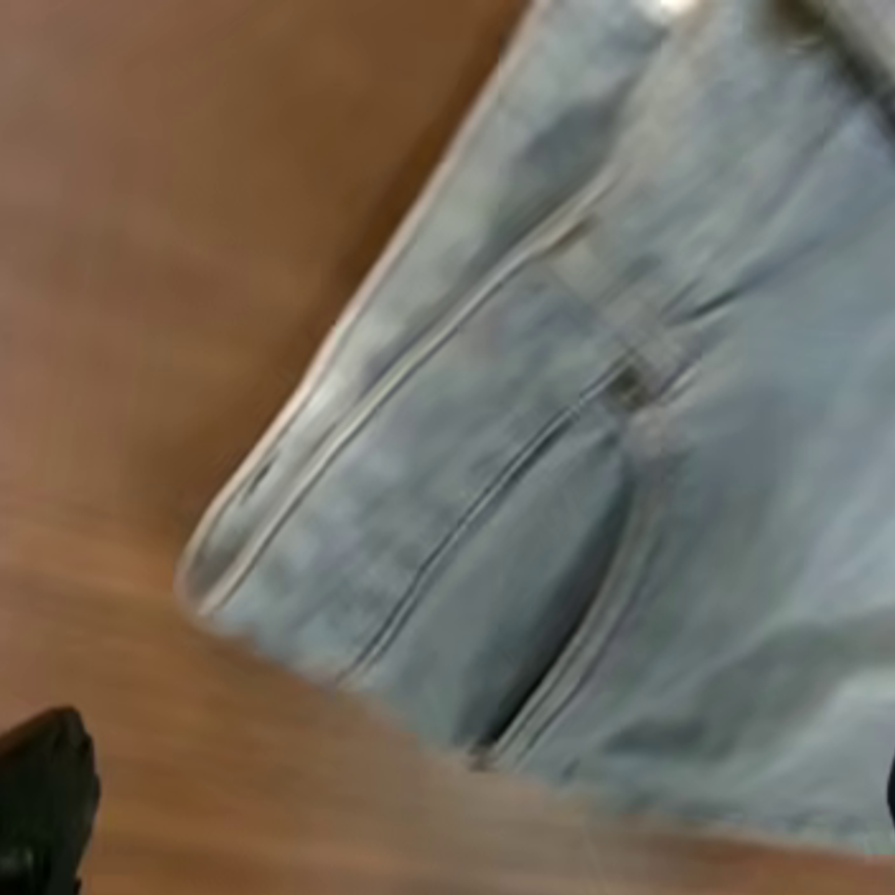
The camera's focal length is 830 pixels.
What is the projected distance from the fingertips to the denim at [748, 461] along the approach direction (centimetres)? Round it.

14 cm.

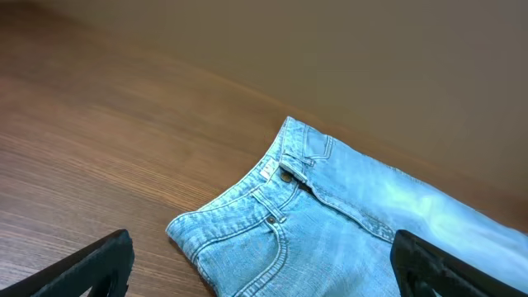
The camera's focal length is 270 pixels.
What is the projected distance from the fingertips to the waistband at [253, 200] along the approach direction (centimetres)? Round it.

19 cm.

